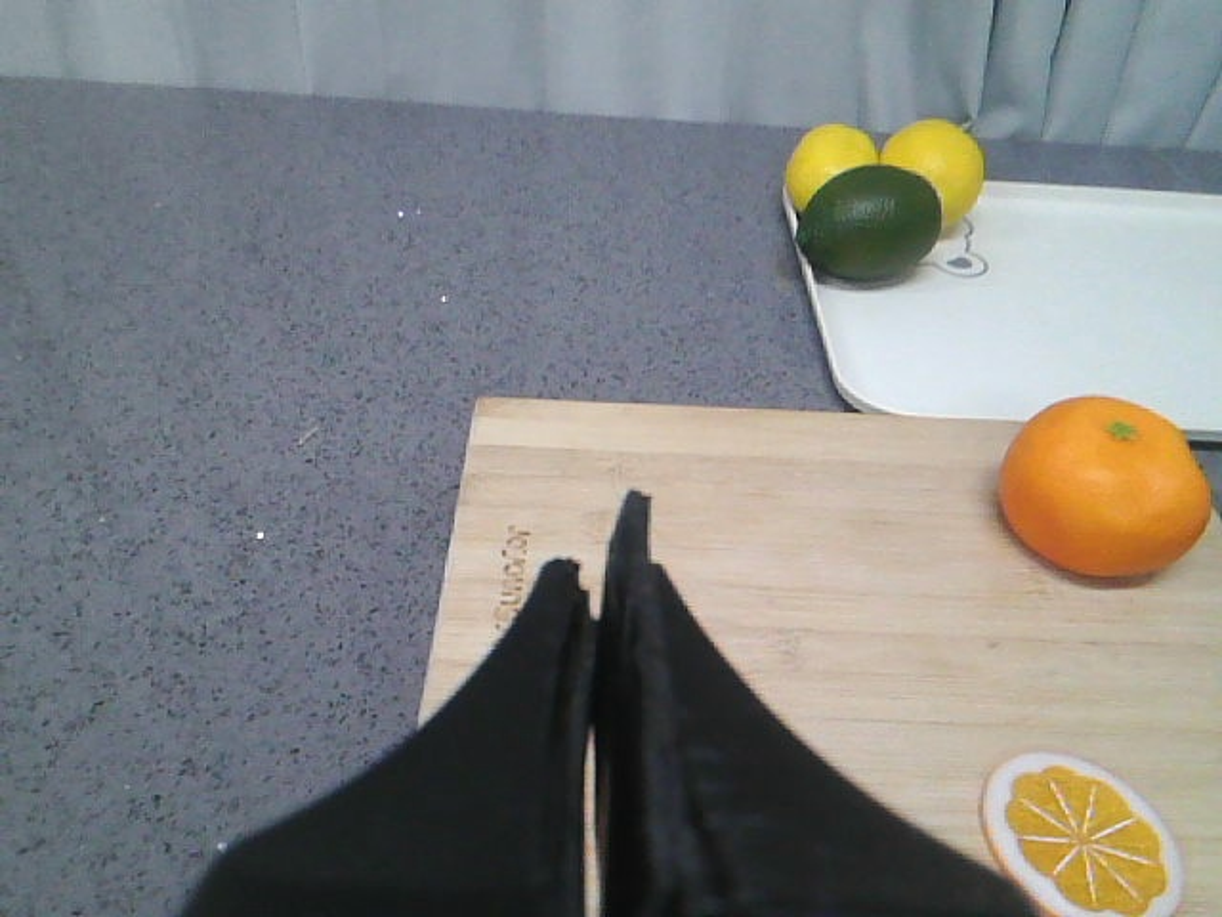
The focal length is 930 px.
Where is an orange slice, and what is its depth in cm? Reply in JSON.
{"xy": [1072, 831], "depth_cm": 29.3}
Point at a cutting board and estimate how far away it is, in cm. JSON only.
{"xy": [842, 553], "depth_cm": 38.1}
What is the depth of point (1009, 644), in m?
0.352
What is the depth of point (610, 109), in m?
0.747
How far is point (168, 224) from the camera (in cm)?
57.8
